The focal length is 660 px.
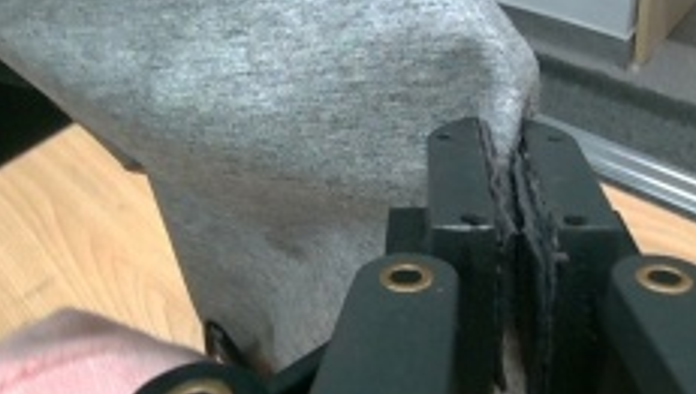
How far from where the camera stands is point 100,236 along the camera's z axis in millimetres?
492

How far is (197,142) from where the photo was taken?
12.6 centimetres

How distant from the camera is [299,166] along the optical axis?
0.119 metres

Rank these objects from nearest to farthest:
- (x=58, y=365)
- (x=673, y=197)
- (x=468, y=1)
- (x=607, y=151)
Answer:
1. (x=468, y=1)
2. (x=58, y=365)
3. (x=673, y=197)
4. (x=607, y=151)

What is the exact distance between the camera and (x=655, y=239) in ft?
1.273

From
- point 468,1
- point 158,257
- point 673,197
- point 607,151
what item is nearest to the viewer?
point 468,1

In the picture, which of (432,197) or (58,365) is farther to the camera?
(58,365)

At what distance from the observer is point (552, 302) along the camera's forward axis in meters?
0.074

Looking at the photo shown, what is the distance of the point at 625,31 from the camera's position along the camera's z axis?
54.04 inches

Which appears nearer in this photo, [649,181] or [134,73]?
[134,73]

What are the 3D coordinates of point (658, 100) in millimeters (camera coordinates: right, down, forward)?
(668, -205, 1324)

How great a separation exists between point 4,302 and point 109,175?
117mm

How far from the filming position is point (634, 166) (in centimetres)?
120.3

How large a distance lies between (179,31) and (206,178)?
3.3cm

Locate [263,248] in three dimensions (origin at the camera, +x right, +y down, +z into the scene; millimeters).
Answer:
(-20, 12, 168)

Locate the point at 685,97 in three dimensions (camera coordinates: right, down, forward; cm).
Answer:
(72.4, -21.1, 131.1)

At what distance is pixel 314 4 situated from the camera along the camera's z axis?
4.37 inches

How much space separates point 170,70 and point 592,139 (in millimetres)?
1274

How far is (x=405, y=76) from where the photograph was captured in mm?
106

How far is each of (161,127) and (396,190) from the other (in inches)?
1.88

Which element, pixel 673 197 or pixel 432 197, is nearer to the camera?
pixel 432 197

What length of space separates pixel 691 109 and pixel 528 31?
450 millimetres

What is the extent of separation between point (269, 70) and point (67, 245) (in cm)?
42.3
